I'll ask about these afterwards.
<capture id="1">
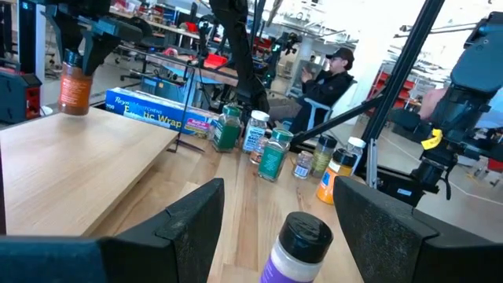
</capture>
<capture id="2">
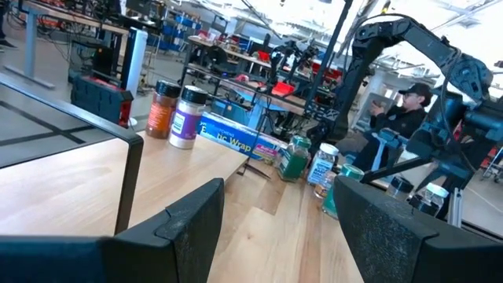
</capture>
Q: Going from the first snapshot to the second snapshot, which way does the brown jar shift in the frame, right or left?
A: Right
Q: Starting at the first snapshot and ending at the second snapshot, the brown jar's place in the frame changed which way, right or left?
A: Right
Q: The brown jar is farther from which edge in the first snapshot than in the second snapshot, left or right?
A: Right
